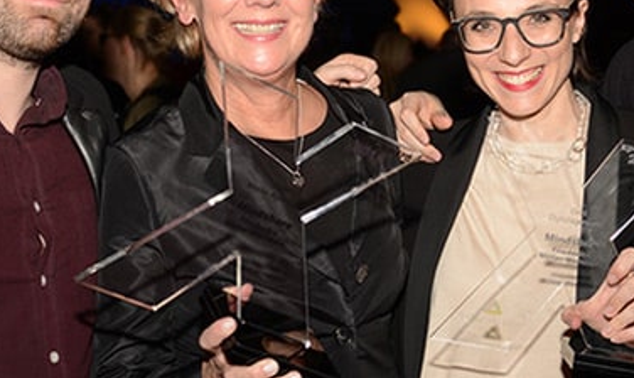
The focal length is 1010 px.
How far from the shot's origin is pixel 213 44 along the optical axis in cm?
222

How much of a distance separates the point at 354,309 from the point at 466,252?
302mm

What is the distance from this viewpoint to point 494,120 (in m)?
2.43

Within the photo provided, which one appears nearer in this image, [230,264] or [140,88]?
[230,264]

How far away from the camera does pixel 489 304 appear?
2.05m

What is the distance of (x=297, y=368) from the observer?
68.9 inches

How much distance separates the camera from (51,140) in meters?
2.22

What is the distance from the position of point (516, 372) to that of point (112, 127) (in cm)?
111

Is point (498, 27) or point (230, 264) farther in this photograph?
point (498, 27)

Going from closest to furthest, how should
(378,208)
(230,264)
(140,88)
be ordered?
(230,264) < (378,208) < (140,88)

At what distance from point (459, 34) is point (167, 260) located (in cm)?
95

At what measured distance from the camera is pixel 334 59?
2640 millimetres

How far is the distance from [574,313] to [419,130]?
654 millimetres

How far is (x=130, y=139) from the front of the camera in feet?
7.03

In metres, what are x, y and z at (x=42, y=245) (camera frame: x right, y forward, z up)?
(-0.55, 2.09, -0.11)

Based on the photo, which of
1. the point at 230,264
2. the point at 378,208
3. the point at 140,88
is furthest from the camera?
the point at 140,88

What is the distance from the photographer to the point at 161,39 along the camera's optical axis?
2.54 metres

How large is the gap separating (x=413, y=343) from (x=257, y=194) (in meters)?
0.60

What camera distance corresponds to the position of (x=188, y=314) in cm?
206

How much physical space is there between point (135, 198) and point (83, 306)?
0.26 m

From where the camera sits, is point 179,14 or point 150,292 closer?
point 150,292

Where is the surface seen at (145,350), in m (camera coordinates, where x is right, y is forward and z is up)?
(-0.34, 2.07, -0.32)

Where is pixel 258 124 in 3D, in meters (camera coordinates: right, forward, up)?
(-0.13, 2.23, 0.14)
